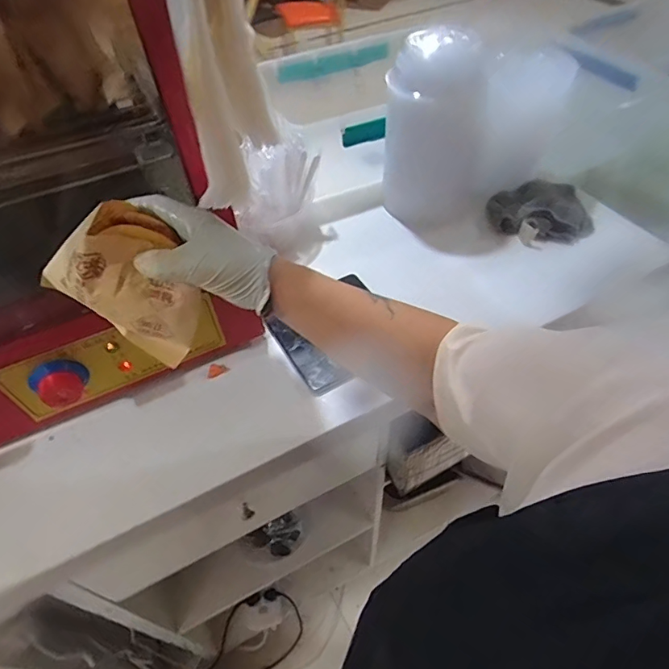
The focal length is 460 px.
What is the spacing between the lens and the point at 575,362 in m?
0.345

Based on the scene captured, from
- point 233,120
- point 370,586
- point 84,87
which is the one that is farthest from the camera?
point 370,586

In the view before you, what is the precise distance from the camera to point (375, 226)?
0.700 m

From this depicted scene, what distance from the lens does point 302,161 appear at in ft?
2.300

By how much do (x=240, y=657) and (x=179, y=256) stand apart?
1127mm

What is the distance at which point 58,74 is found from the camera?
1.572 ft

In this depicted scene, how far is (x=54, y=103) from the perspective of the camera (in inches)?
18.76

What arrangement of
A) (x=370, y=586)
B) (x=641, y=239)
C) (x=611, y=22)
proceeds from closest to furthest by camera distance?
(x=641, y=239)
(x=611, y=22)
(x=370, y=586)

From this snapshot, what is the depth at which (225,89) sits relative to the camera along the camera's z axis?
1.095ft

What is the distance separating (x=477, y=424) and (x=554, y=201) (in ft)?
1.479

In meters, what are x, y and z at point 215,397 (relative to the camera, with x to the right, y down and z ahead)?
(-0.147, 0.078, 0.573)

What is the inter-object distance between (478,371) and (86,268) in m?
0.326

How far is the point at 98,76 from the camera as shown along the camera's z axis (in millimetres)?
477

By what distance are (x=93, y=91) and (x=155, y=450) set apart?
15.90 inches

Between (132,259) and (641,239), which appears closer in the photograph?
(132,259)

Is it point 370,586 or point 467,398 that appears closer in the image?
point 467,398

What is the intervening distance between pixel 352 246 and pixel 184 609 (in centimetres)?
78.6

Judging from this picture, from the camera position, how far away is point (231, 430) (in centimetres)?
55.9

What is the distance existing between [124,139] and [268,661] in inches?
47.36

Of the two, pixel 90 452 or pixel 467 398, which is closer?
pixel 467 398

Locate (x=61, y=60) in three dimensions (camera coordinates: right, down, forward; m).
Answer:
(-0.277, -0.278, 0.469)

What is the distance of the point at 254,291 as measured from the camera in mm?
395

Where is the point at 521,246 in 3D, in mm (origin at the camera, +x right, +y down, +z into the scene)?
(277, -131, 684)
